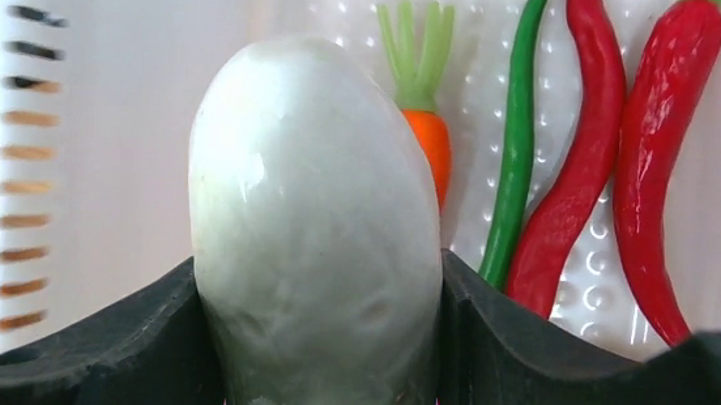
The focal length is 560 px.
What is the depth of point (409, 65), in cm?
27.5
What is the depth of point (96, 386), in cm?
6.9
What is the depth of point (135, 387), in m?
0.08
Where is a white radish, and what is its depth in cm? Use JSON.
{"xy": [314, 209], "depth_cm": 9.5}
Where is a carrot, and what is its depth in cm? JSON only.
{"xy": [417, 75], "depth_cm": 26.8}
